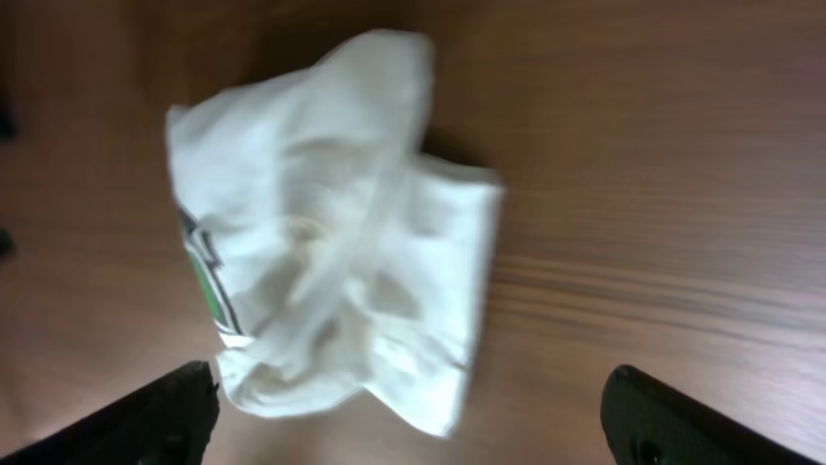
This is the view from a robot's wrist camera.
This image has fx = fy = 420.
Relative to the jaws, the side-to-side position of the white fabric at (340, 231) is 4 cm to the left.
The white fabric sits 23 cm from the camera.
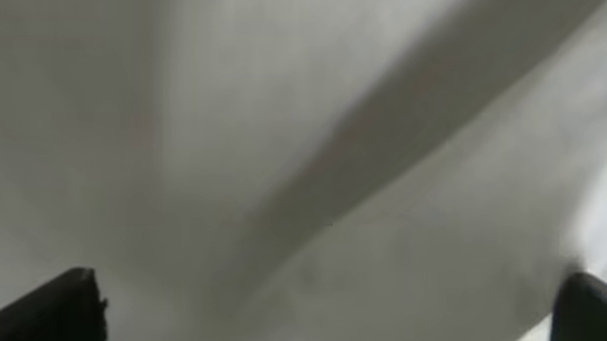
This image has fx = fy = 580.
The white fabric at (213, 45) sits 13 cm from the camera.
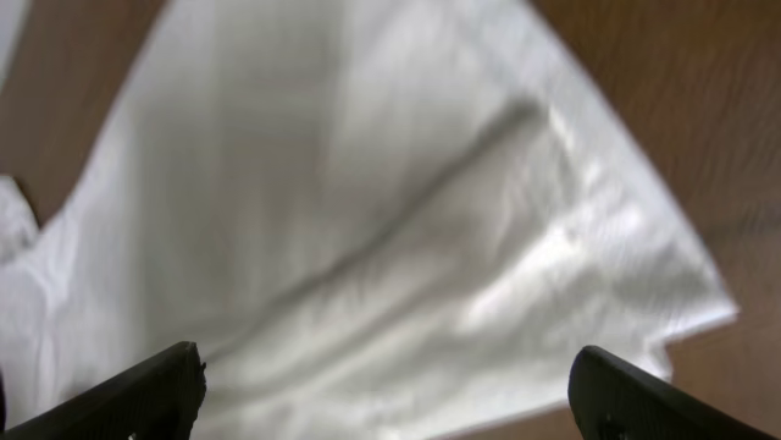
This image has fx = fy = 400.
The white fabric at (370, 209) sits 21 cm from the camera.
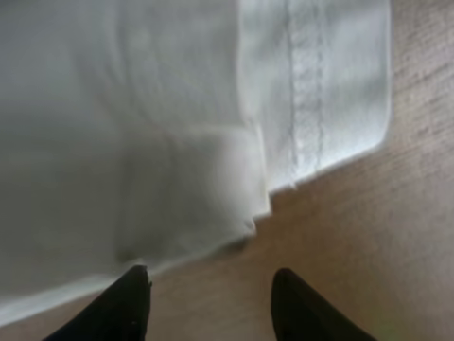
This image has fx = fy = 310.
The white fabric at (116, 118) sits 8 cm from the camera.
